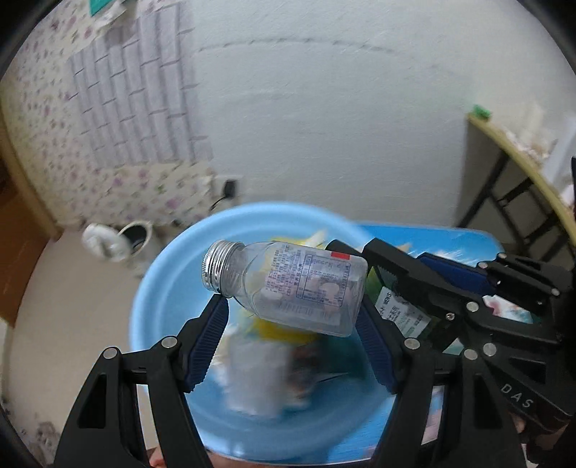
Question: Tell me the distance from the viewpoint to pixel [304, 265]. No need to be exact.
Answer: about 10 cm

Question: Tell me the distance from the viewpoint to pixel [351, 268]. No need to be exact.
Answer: about 10 cm

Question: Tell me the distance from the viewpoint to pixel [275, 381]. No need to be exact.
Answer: about 17 cm

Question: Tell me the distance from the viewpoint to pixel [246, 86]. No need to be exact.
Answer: about 51 cm

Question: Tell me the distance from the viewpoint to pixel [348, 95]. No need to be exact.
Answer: about 51 cm

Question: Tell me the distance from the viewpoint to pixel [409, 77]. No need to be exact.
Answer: about 43 cm

